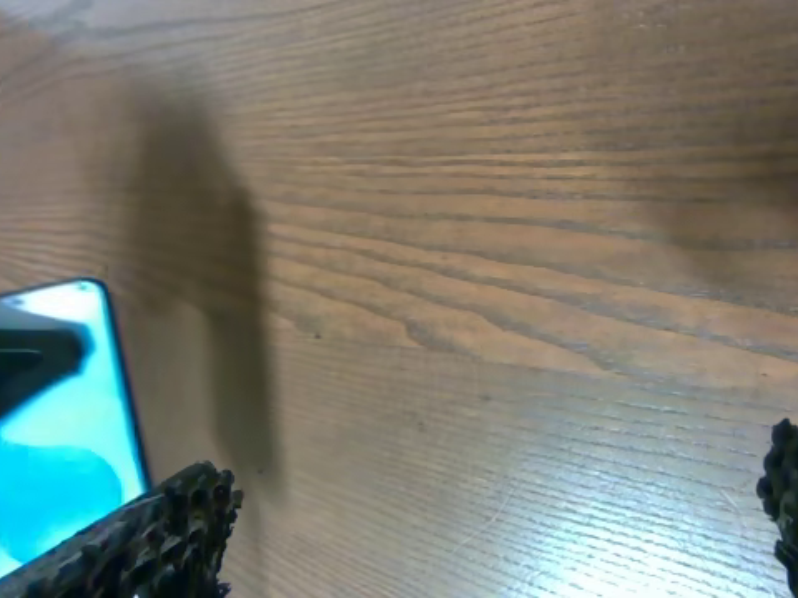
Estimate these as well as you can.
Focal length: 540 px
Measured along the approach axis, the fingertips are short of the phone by 0.113 meters.
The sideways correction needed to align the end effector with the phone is 0.190 meters left.
